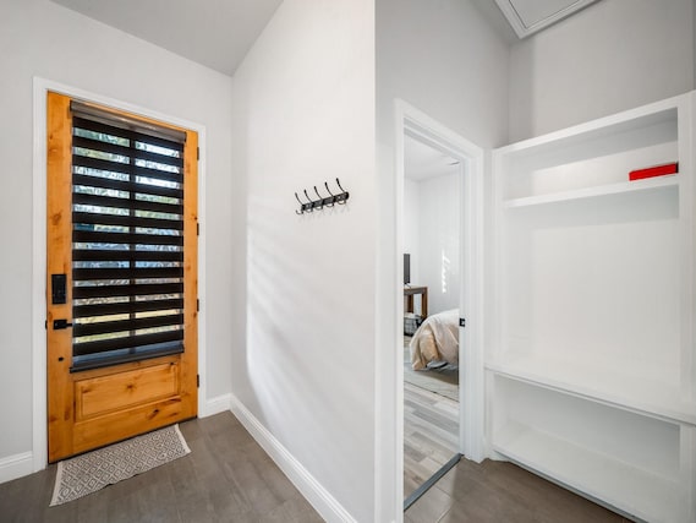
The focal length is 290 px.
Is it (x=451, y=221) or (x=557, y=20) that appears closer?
(x=557, y=20)

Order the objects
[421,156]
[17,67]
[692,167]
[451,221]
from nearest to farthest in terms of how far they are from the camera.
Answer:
1. [692,167]
2. [17,67]
3. [421,156]
4. [451,221]

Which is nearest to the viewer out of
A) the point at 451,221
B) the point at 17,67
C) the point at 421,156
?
the point at 17,67

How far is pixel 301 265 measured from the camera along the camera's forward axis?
171 centimetres

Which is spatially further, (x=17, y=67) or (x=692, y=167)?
(x=17, y=67)

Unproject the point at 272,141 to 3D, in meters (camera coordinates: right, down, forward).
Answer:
(-0.54, -0.83, 1.99)

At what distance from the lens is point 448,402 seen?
2795 mm

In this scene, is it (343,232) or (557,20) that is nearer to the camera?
(343,232)

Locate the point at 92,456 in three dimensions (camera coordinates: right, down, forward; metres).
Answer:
(-1.71, 1.30, 1.84)

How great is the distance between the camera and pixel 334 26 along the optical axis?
57.6 inches

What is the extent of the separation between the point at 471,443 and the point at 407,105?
2098 mm

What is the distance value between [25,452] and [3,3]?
2704 mm

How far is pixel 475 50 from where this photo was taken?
1.91 m

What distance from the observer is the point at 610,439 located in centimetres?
181

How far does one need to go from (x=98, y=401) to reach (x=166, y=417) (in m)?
0.49

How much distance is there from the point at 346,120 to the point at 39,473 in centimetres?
274

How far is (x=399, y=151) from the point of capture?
136 centimetres

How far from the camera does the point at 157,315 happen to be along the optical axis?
2.13 m

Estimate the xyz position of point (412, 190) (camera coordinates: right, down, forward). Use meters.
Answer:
(1.29, -1.45, 6.01)

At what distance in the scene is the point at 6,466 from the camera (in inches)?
62.9

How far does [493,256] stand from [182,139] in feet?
8.25

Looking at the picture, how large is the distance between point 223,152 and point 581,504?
134 inches

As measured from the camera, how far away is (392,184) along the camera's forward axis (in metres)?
1.34
